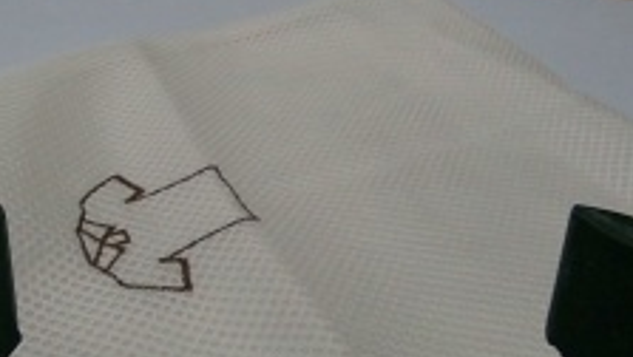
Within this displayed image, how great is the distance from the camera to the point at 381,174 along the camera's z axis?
26.1 centimetres

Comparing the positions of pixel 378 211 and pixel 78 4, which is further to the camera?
pixel 78 4

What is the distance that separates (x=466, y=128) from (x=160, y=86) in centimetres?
14.0

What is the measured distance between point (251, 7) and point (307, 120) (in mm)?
130

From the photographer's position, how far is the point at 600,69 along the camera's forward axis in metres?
0.35

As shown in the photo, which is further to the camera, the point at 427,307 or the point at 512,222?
the point at 512,222

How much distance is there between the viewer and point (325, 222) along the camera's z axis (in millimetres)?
233

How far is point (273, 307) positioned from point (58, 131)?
12.4cm

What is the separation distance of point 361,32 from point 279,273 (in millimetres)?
181

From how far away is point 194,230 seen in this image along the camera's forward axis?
219 millimetres

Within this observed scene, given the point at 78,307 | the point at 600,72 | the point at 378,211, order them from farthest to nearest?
1. the point at 600,72
2. the point at 378,211
3. the point at 78,307

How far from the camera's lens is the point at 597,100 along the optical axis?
326mm

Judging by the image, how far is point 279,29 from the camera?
1.135 ft

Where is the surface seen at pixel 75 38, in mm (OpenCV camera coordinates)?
(-137, -80, 337)

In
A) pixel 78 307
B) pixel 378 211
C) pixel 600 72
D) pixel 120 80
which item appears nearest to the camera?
pixel 78 307

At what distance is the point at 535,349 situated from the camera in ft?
0.67

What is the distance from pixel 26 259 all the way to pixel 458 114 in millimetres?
197

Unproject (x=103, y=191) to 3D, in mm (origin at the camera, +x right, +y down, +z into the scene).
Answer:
(-82, 5, 228)

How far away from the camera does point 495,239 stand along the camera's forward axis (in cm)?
23.8

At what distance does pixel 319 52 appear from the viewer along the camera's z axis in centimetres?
33.0

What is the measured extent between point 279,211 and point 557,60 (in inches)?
7.92

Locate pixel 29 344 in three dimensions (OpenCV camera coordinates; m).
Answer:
(-0.087, 0.050, 0.174)

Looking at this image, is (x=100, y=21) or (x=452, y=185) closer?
(x=452, y=185)
